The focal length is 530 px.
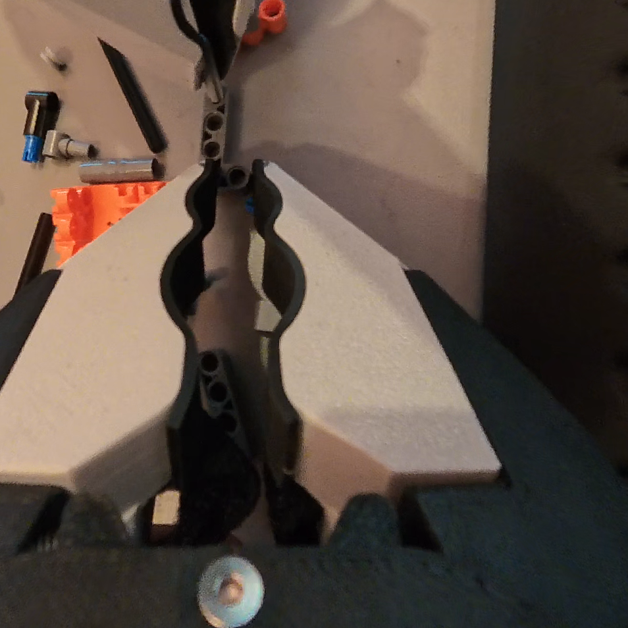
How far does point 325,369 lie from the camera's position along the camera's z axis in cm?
8.0

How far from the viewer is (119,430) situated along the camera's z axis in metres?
0.07

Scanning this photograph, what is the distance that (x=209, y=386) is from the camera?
0.14 m

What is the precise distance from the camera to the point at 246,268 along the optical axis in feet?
0.50

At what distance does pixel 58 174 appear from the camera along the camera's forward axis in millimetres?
155

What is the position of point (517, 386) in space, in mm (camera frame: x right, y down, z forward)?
(27, 9, 81)

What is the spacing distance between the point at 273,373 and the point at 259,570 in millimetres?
28

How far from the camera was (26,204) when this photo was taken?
15.6 cm

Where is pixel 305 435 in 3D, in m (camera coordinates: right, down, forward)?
(-0.002, 0.015, 0.073)

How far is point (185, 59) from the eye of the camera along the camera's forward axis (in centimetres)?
11.1

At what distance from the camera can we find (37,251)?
15.2cm

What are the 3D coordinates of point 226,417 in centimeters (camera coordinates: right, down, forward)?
(-2.5, 2.7, 14.8)

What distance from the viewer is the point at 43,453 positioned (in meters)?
0.07
